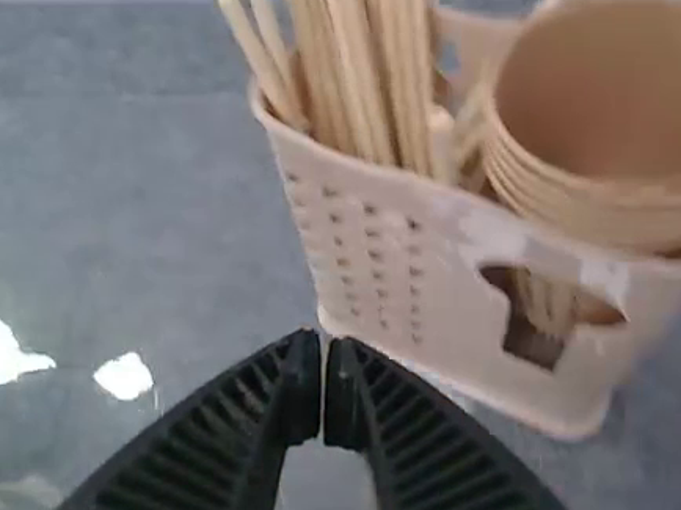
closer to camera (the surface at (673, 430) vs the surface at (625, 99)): The surface at (625, 99)
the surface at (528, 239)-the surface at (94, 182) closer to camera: The surface at (528, 239)
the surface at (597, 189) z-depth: 0.181m
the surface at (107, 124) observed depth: 0.447m
